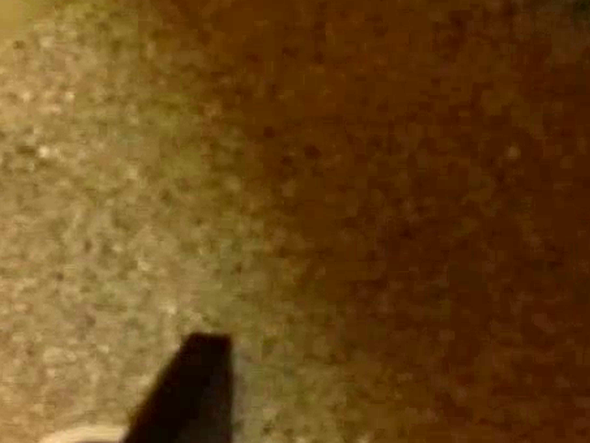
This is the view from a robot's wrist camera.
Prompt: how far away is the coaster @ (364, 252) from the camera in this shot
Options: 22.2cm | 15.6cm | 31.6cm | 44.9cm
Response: 15.6cm

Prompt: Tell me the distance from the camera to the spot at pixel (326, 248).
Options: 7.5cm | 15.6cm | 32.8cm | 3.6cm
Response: 15.6cm

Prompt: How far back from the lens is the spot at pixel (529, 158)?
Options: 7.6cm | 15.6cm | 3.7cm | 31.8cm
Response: 15.6cm

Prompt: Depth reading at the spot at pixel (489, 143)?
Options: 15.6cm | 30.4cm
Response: 15.6cm

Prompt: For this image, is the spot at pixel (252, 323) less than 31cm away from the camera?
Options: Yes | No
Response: Yes

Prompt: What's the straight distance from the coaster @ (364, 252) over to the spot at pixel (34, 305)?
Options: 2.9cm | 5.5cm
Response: 5.5cm

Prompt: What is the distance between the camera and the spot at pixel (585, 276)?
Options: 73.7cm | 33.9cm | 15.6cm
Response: 15.6cm

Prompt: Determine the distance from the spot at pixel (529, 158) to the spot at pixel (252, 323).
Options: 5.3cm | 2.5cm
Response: 5.3cm

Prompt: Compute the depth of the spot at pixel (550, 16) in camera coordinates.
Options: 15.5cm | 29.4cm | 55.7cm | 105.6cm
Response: 15.5cm

